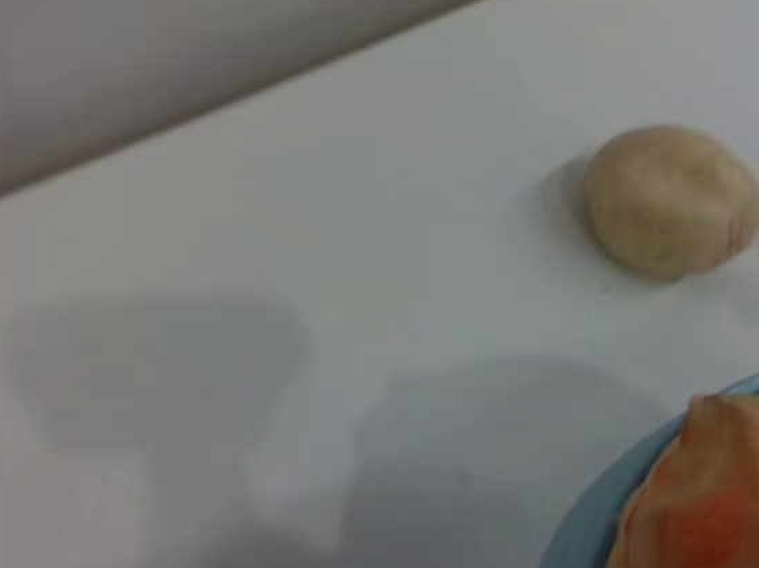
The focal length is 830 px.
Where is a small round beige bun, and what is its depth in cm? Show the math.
Location: (670, 203)
Edge pixels: (647, 127), (696, 274)
Size in pixels = sqrt((696 - 647)^2 + (274 - 127)^2) = 155 px
Physical size: about 5.9 cm
Distance from the camera = focal length * physical size / size in pixels = 830 * 5.9 / 155 = 31.6 cm
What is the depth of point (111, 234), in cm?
31.8
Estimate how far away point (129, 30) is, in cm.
32.0
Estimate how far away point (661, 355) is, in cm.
32.2
